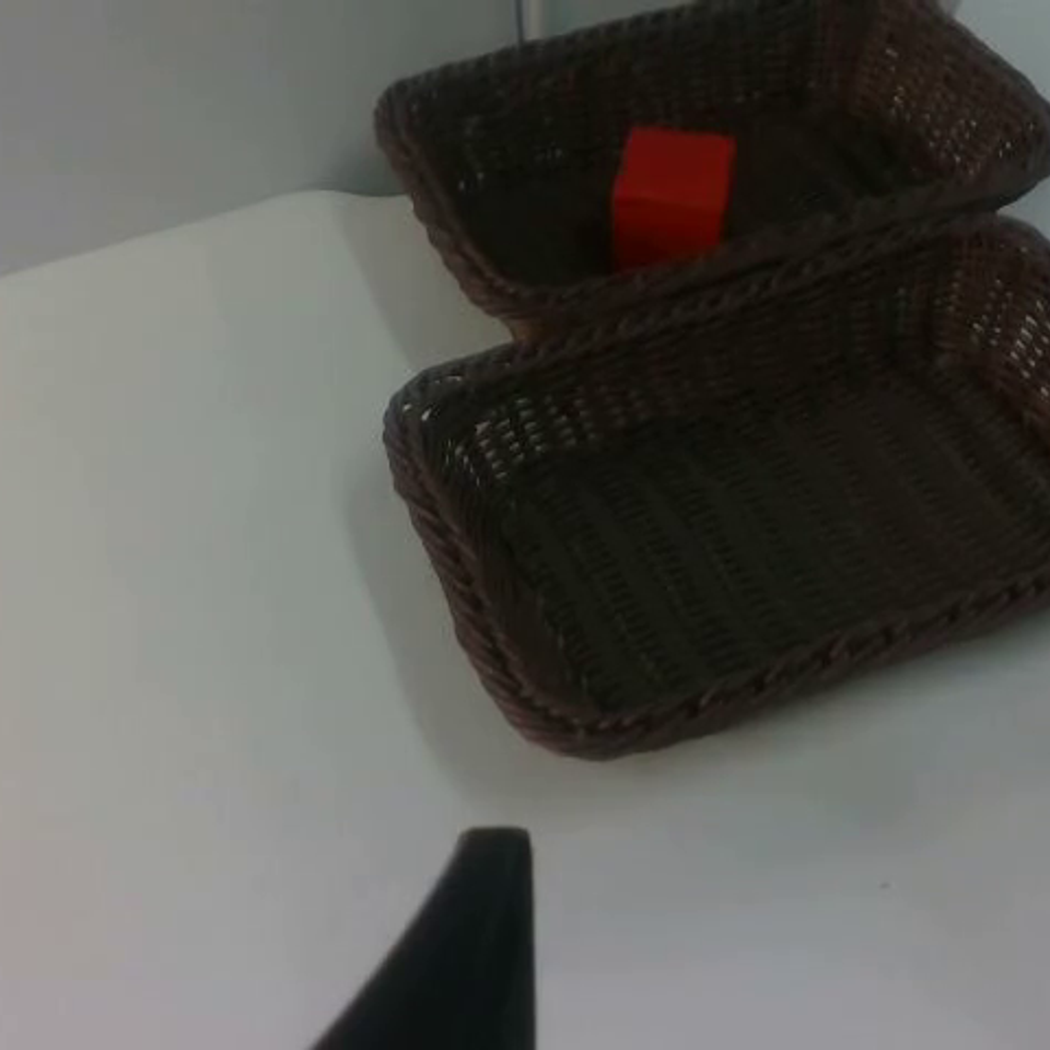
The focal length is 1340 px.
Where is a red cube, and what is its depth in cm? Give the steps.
Position in the image: (677, 173)
Endpoints: (613, 195), (724, 207)
Apparent size = √((724 - 613)² + (207 - 195)²) = 112 px
True size ≈ 4.9 cm
Depth = focal length × true size / apparent size = 1340 × 4.9 / 112 = 58.6 cm
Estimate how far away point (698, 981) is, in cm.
44.0
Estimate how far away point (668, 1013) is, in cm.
43.4
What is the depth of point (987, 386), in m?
0.587
